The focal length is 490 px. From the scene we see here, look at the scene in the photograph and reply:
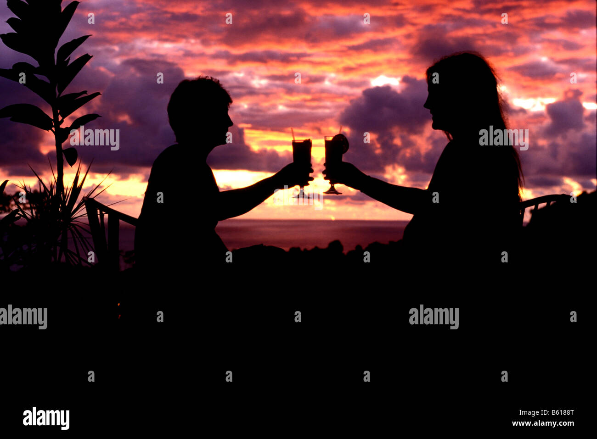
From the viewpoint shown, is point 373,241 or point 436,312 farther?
point 373,241

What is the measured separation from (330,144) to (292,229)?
35.0m

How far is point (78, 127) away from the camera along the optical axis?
4930mm

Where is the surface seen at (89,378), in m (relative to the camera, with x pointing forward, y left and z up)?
(2.83, 1.21, -0.92)

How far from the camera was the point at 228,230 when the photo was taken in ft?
8.07

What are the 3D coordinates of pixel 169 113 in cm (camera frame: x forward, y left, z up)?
(243, 64, 53)

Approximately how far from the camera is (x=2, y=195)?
183 inches

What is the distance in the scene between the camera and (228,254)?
2.31 metres

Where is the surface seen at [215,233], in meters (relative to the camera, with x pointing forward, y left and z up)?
(2.36, 0.40, -0.07)

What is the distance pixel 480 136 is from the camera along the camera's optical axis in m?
2.18

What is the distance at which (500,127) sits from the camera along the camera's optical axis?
87.6 inches

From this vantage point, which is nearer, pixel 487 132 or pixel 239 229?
pixel 487 132

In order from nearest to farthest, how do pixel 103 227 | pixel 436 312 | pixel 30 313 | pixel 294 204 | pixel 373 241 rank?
pixel 436 312 → pixel 294 204 → pixel 103 227 → pixel 30 313 → pixel 373 241

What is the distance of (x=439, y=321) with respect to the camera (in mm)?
2131

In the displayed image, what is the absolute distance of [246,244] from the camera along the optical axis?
315 centimetres

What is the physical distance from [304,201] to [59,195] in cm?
286

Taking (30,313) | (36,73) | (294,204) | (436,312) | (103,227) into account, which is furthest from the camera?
(36,73)

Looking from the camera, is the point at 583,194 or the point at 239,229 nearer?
the point at 239,229

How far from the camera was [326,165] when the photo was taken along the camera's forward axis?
2.66 metres

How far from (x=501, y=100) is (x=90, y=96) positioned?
156 inches

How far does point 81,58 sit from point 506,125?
4238 millimetres
